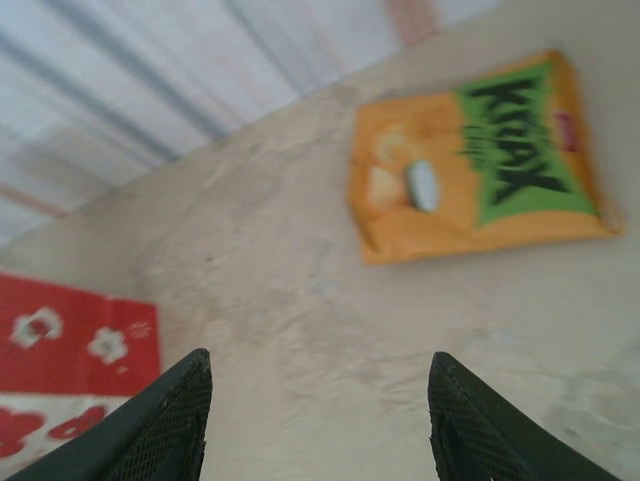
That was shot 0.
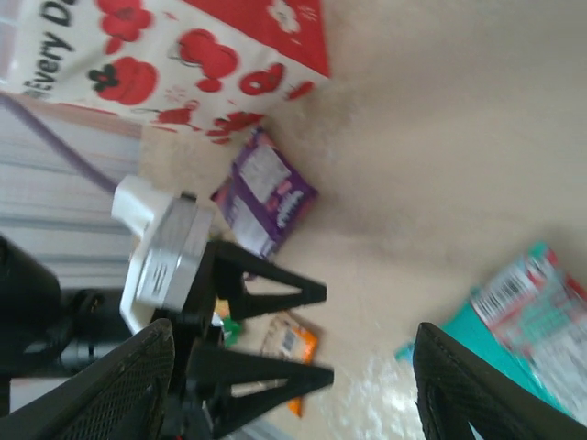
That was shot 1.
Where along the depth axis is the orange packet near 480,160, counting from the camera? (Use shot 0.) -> The orange packet near 480,160 sits about 289 mm away.
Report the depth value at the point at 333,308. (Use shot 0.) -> 347 mm or so.
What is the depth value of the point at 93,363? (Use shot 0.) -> It's 365 mm away.
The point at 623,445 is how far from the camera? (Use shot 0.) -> Around 224 mm.
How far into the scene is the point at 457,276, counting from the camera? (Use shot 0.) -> Estimated at 303 mm.
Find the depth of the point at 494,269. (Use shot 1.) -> 257 mm, roughly.
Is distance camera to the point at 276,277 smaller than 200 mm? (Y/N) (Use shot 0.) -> N
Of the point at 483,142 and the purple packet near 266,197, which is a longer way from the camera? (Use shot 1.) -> It's the purple packet near 266,197.
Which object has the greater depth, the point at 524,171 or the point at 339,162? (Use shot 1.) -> The point at 339,162, I'd say.
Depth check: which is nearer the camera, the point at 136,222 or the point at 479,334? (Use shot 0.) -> Pretty sure it's the point at 479,334.
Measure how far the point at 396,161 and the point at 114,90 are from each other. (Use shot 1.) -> Roughly 260 mm in a straight line.
